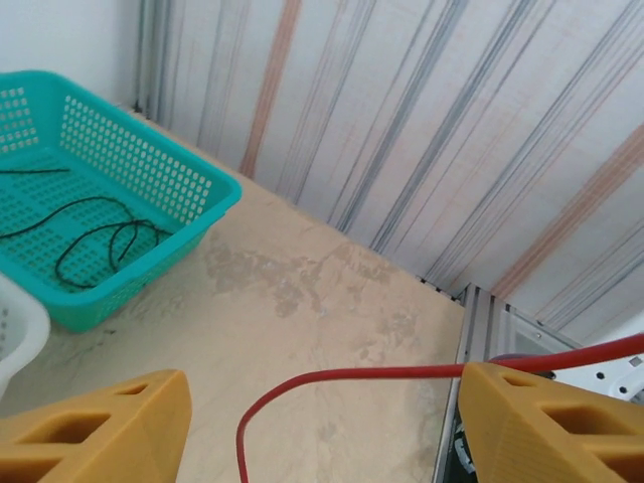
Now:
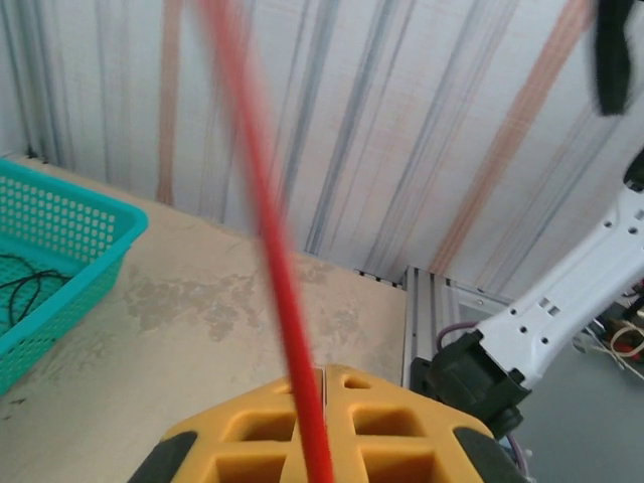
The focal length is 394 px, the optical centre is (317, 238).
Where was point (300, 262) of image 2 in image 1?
[367, 258]
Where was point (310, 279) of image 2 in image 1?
[374, 276]
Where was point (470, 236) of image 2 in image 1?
[542, 268]
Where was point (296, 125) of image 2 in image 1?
[390, 124]
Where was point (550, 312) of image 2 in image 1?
[632, 362]
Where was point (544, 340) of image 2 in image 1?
[623, 389]
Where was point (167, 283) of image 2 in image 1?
[243, 253]
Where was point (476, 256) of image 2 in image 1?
[544, 288]
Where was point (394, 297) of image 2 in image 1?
[452, 311]
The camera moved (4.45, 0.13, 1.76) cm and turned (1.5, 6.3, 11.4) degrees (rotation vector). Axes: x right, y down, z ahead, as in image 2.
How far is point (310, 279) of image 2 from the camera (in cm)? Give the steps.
Match in image 1: (374, 276)
Lens distortion: small
Without the rotation = (374, 276) rotated by (-1.5, -6.3, -11.4) degrees = (338, 278)
Shift in x = 338 - 310 = 28 px
Pixels from centre = 338 - 317 = 21 px
Depth = (focal length * move right - pixels from centre * move ahead) / shift = (394 * 4.45 - 21 * 1.76) / 28 = (1753.3 - 36.96) / 28 = 1716.34 / 28 = 61.3 cm
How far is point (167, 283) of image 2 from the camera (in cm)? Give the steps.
Match in image 1: (243, 253)
Lens distortion: small
Without the rotation = (243, 253) rotated by (-1.5, -6.3, -11.4) degrees = (203, 283)
Shift in x = 203 - 167 = 36 px
Pixels from centre = 203 - 317 = -114 px
Depth = (focal length * move right - pixels from centre * move ahead) / shift = (394 * 4.45 - (-114) * 1.76) / 36 = (1753.3 - (-200.64)) / 36 = 1953.94 / 36 = 54.3 cm
